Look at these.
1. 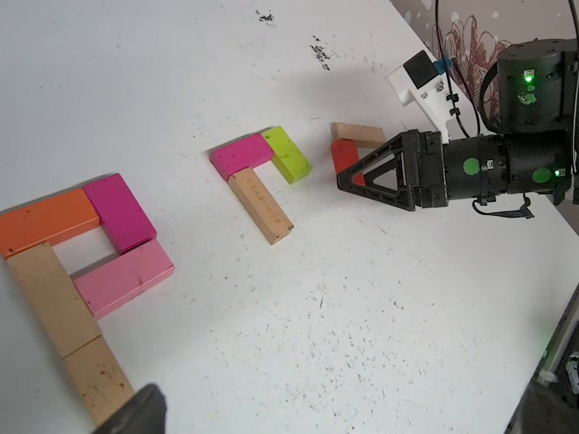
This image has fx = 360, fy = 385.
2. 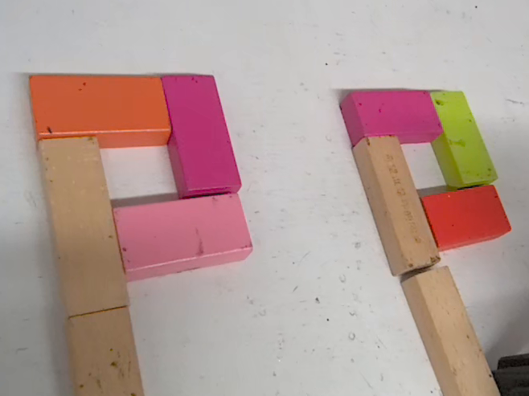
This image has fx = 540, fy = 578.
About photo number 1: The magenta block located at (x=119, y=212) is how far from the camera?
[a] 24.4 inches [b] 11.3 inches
b
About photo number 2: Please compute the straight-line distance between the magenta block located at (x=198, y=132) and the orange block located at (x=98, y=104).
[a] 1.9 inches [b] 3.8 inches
a
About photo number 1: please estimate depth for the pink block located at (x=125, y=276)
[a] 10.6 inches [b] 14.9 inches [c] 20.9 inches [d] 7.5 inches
a
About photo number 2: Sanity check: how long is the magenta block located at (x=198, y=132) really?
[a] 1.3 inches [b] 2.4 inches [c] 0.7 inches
b
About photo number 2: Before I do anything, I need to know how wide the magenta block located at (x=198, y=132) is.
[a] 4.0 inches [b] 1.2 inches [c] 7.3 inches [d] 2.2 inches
b
